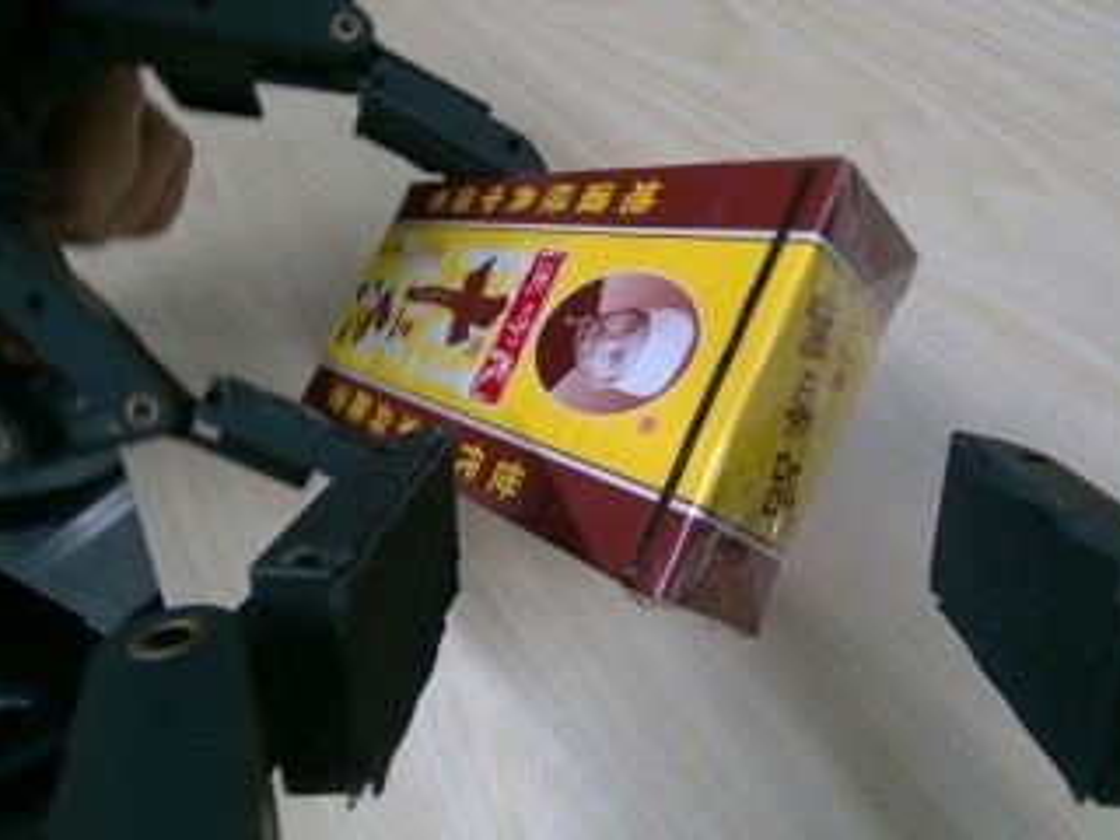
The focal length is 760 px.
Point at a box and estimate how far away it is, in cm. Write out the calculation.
Position in the image: (624, 320)
Edge pixels: (525, 525), (682, 166)
Apparent size = √((682 − 525)² + (525 − 166)²) = 392 px
Physical size ≈ 5.8 cm
Distance from the camera = focal length × physical size / apparent size = 760 × 5.8 / 392 = 11.2 cm
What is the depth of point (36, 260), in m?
0.129
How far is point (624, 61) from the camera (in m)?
0.270
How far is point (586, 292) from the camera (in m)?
0.118
